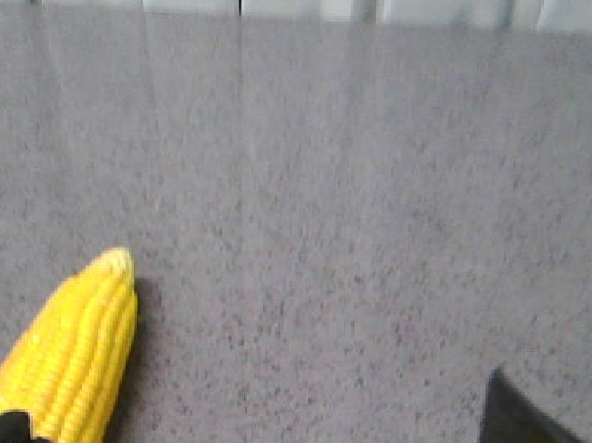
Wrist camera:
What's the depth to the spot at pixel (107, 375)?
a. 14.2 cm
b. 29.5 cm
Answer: b
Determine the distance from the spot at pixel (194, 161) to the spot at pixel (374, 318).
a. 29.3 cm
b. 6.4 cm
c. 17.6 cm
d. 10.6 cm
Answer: c
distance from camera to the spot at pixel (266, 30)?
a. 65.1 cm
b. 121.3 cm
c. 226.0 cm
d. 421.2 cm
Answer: a
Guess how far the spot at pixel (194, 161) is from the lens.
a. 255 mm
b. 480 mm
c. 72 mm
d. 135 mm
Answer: b
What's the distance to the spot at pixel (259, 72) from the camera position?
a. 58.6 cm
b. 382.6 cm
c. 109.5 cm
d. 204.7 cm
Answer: a
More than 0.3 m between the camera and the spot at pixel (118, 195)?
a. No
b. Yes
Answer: b
